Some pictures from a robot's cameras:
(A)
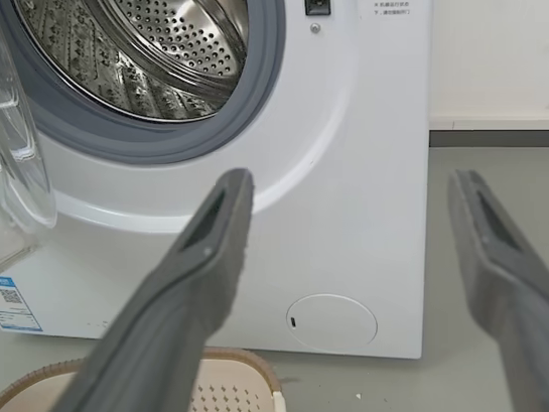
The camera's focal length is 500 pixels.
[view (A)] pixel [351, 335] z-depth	641mm
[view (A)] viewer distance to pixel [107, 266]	657mm
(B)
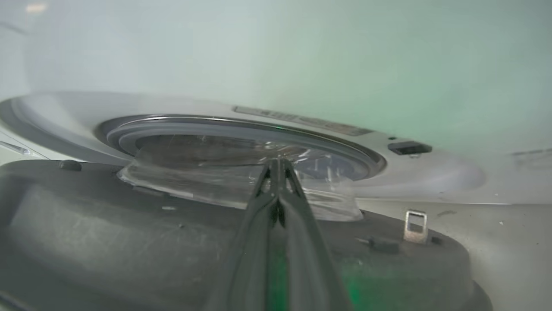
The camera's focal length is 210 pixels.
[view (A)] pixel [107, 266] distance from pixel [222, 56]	415mm
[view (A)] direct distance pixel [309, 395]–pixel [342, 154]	349mm
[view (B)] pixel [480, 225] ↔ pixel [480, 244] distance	41mm
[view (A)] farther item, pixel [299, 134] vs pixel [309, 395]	Pixel [309, 395]
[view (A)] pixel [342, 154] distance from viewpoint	479mm
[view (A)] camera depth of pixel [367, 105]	442mm
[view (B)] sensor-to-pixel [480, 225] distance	448mm
